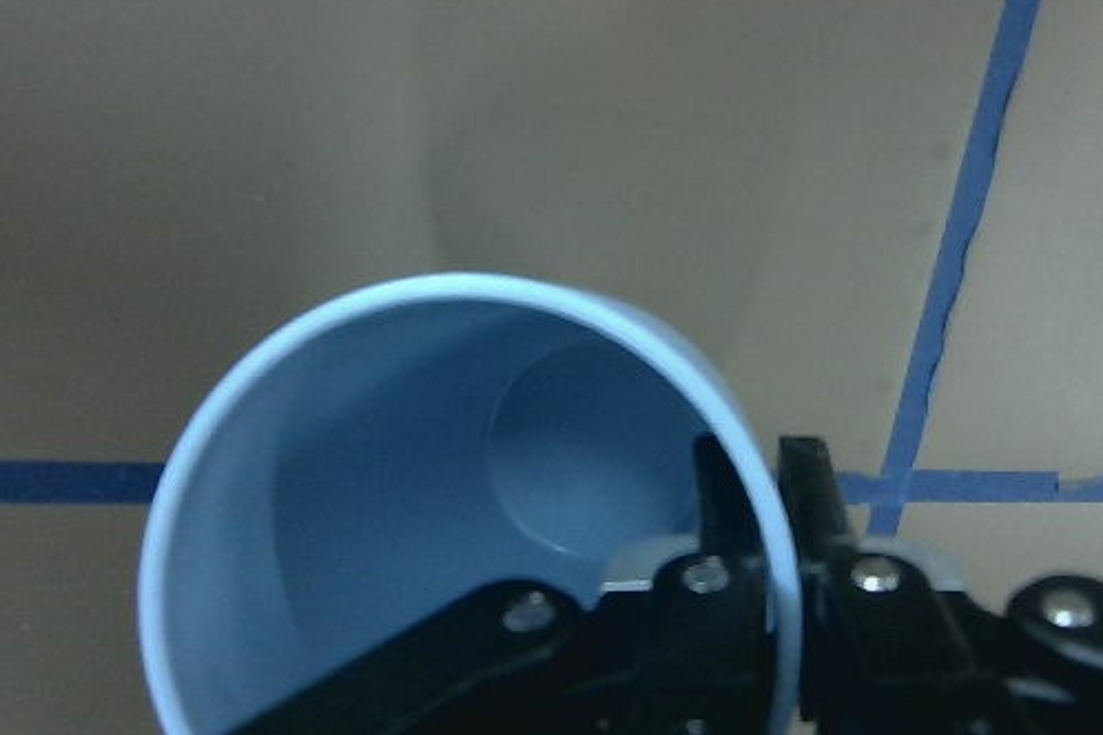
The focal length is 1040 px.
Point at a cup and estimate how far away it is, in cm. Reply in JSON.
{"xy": [437, 437], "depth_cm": 21.1}
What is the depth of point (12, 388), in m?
0.20
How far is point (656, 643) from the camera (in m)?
0.10
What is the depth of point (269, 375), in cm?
14.4
